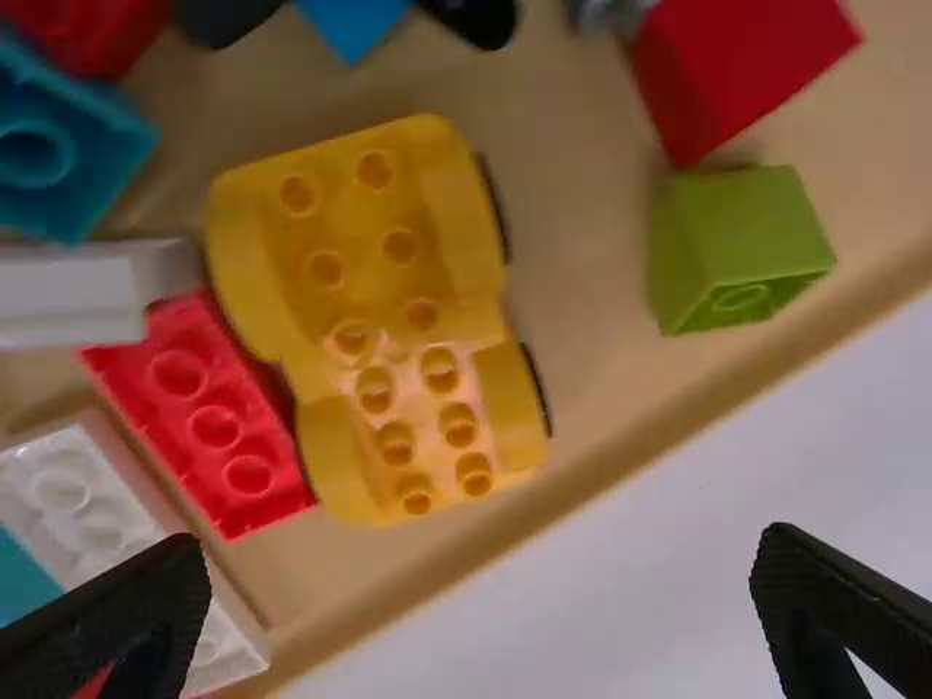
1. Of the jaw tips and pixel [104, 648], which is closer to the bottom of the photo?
pixel [104, 648]
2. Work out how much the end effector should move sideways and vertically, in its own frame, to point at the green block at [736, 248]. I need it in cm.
right 6.0cm, up 3.7cm
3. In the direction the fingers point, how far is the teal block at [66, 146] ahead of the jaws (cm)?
4.3cm
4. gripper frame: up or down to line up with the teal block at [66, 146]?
up
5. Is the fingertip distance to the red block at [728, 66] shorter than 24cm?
yes
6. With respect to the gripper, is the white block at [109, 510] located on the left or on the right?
left
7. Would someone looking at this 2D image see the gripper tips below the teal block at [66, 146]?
yes
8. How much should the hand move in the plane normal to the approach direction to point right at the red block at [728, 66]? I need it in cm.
right 5.0cm, up 7.5cm
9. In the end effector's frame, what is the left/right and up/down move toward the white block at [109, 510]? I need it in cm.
left 9.5cm, down 2.7cm
